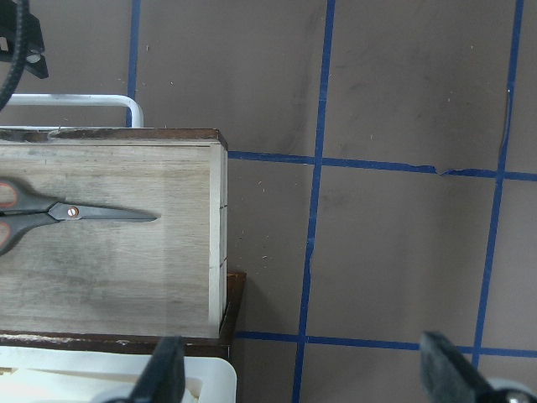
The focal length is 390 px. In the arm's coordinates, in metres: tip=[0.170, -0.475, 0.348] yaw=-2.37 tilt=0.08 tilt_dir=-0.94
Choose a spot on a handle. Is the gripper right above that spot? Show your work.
Handle: pixel (15, 226)
Where the gripper would land: (279, 240)
Error right in the picture ≈ -0.228 m
Error up in the picture ≈ 0.038 m
Picture right, in the arm's axes = (cos(yaw), sin(yaw)) = (cos(-2.37), sin(-2.37)) = (-0.717, -0.697)
Picture up, in the arm's axes = (-sin(yaw), cos(yaw)) = (0.697, -0.717)
Move = error right × picture right + error up × picture up = -0.228 × (-0.717, -0.697) + 0.038 × (0.697, -0.717) = (0.190, 0.132) m
Target = tip + move = (0.170, -0.475) + (0.190, 0.132) = (0.360, -0.343) m
Length of the move = √(0.190² + 0.132²) = 0.231 m
Lined up (within 0.02 m)? 0.231 ≥ 0.02, so no
